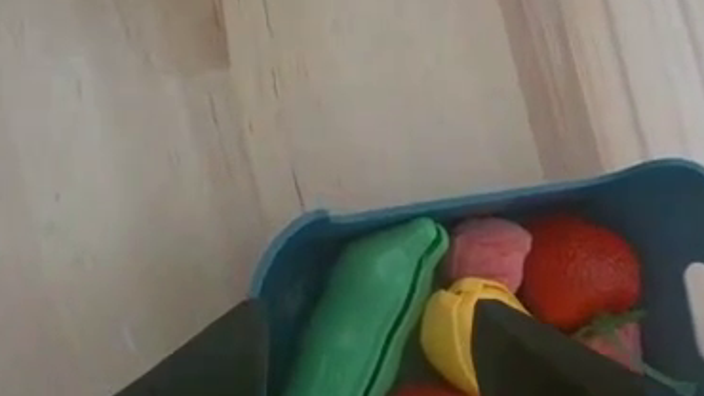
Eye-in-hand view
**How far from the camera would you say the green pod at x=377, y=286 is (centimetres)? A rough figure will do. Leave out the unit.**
18

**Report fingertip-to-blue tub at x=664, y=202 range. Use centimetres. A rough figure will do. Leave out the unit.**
13

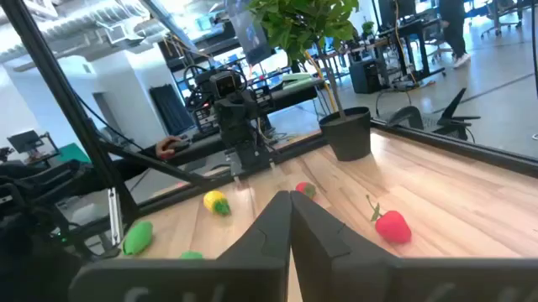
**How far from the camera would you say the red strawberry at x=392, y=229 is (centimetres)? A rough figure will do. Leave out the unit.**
35

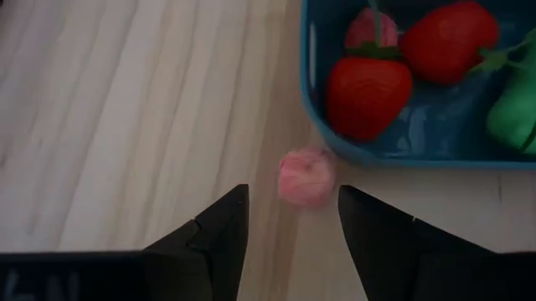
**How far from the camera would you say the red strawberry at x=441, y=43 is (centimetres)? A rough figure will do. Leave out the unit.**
13

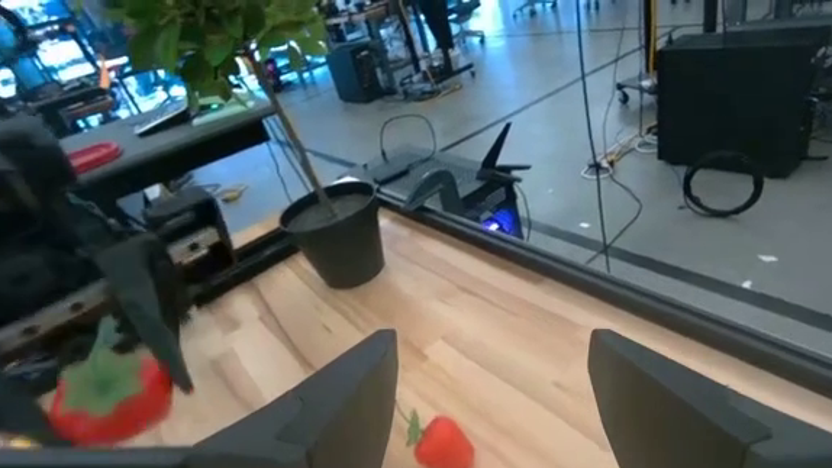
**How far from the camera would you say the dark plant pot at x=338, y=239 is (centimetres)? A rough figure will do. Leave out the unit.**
53

